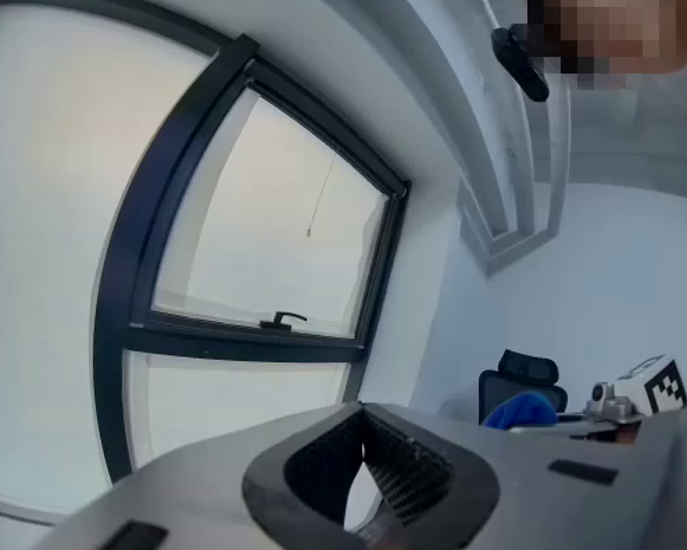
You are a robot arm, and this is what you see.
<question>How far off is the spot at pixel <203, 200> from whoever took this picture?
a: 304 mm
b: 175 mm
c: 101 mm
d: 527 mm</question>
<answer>d</answer>
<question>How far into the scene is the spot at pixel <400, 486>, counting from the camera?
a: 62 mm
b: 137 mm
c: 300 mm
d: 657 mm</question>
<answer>a</answer>
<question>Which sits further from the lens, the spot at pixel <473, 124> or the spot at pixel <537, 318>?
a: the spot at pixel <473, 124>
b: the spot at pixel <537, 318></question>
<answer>b</answer>
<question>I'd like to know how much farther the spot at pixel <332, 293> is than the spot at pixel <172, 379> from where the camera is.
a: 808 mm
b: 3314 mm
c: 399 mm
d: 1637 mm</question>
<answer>c</answer>
